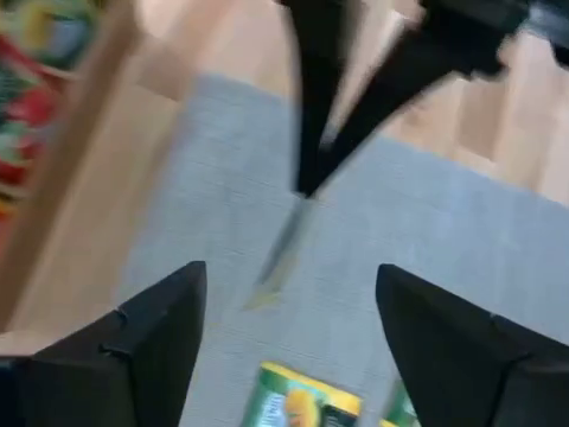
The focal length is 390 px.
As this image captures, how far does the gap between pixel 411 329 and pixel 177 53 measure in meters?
0.286

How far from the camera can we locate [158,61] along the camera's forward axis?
0.969 feet

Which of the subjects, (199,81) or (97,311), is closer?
(97,311)

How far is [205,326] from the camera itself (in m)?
0.260

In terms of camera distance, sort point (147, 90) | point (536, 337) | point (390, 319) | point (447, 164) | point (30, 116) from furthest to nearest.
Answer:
point (447, 164) → point (147, 90) → point (30, 116) → point (390, 319) → point (536, 337)

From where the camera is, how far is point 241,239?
280 mm

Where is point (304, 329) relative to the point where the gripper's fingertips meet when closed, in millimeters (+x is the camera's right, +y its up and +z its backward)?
(9, -63, -166)

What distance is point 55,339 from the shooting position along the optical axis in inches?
9.32

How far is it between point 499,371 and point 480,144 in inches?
13.00

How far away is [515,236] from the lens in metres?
0.335

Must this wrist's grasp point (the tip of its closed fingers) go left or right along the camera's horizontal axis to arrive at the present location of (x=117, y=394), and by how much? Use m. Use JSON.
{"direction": "left", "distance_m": 0.028}

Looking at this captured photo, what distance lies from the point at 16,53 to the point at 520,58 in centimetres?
42.5

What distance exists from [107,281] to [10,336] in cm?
6.6

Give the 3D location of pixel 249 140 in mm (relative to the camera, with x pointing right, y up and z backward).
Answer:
(-28, 57, -299)

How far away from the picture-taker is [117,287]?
253 millimetres

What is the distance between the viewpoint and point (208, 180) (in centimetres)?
28.4

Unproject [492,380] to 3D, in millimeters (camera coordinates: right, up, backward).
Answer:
(34, -27, -63)

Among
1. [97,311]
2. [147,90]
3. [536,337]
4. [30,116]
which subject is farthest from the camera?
[147,90]

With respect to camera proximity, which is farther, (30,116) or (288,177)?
(288,177)

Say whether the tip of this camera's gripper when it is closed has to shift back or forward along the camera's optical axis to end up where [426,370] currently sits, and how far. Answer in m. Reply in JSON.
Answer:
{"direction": "back", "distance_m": 0.028}

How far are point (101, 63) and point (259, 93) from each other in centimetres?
11.9

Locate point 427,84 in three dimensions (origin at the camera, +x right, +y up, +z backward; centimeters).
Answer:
(4.3, 3.9, -11.8)

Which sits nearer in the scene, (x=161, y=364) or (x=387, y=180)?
(x=161, y=364)

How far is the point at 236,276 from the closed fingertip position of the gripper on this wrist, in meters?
0.170

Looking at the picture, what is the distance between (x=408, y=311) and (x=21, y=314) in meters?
0.249

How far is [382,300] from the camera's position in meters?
0.103

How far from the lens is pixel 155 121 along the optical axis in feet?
0.933
